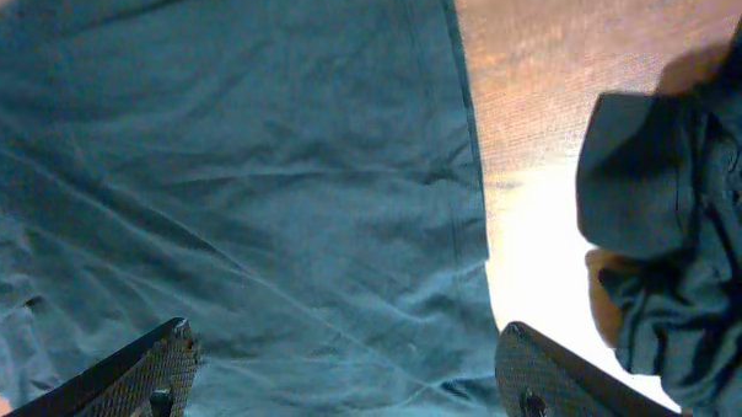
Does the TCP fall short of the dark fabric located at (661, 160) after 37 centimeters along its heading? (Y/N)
N

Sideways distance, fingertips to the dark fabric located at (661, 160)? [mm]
right by 202

